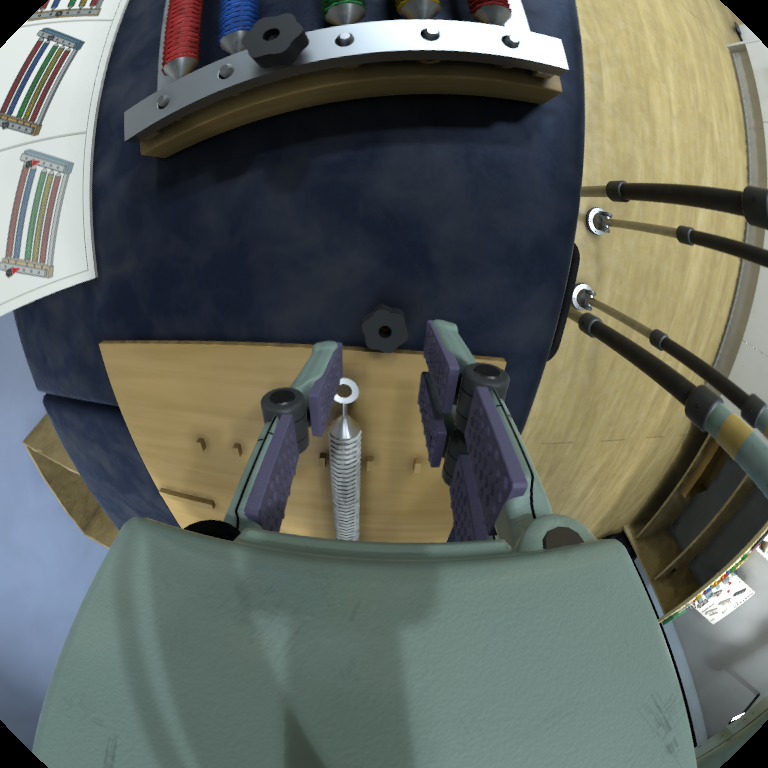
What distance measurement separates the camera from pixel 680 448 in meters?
1.27

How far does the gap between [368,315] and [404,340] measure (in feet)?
0.10

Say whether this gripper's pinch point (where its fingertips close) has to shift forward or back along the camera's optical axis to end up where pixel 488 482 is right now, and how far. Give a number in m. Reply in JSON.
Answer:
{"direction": "back", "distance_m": 0.065}

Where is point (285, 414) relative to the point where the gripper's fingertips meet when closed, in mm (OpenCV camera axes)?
(-29, 11, -40)

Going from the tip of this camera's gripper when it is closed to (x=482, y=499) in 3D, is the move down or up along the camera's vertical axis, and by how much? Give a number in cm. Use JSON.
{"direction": "down", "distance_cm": 3.0}

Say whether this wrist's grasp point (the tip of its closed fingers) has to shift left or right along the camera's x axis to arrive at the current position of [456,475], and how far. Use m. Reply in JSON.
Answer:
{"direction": "right", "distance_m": 0.025}

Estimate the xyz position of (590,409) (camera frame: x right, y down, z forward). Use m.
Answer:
(0.891, 0.110, 1.118)

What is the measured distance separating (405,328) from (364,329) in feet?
0.09

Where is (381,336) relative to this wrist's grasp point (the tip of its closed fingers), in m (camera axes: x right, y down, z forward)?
(-0.001, -0.029, 0.069)

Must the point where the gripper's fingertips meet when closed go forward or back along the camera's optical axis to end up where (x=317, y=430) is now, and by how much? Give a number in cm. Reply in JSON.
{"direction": "back", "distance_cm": 2.3}

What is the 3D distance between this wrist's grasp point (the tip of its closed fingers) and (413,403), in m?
0.11

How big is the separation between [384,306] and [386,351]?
0.098 feet

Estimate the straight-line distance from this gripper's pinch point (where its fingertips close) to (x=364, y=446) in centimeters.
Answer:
14.3

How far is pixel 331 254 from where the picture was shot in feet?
0.63

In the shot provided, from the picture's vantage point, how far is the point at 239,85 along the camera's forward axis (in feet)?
0.32

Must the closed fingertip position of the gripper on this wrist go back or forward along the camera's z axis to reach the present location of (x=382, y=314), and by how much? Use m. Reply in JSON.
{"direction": "forward", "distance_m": 0.060}

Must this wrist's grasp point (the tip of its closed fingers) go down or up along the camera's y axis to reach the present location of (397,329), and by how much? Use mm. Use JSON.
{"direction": "up", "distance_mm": 33}

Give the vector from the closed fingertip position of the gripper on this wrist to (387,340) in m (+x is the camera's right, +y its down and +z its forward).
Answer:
(0.003, -0.027, 0.069)

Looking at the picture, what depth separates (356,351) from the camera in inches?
8.58

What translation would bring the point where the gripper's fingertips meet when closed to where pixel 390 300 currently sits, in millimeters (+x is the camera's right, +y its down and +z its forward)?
(6, -56, 77)
